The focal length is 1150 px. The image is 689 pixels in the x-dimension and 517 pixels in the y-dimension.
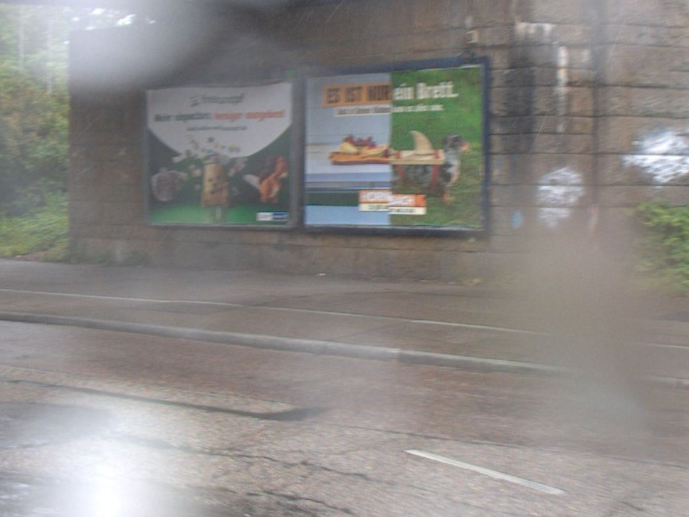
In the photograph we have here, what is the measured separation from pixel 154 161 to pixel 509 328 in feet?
35.9

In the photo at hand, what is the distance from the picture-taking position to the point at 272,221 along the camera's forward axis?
21.1 metres

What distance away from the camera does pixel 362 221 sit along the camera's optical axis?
65.3ft

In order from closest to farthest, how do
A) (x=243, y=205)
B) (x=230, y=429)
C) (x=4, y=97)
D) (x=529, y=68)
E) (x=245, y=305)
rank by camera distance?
(x=230, y=429) → (x=245, y=305) → (x=529, y=68) → (x=243, y=205) → (x=4, y=97)

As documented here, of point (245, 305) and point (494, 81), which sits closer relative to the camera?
point (245, 305)

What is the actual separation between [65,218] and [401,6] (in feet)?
35.3

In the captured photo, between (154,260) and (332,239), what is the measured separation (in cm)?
441

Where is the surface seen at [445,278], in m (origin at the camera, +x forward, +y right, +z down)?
(19.09, 1.67, 0.30)

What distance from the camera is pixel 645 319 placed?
47.6 feet

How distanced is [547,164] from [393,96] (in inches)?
118

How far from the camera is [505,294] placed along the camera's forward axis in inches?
684

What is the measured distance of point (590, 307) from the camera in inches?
621

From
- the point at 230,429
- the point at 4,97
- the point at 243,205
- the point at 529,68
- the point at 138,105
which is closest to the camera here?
the point at 230,429

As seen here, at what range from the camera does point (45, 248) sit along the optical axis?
85.6 ft

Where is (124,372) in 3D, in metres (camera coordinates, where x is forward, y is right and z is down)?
(10.82, -2.05, 1.00)

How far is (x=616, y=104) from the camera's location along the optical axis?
59.3ft

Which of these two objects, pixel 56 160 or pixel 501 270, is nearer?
pixel 501 270

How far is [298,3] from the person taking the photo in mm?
22290

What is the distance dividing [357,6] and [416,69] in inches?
67.5

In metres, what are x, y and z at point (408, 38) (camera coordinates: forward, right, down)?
(19.36, 1.10, -3.57)

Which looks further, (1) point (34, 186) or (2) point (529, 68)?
(1) point (34, 186)

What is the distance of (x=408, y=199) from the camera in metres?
19.4

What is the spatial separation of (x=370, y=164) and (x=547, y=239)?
3.43m
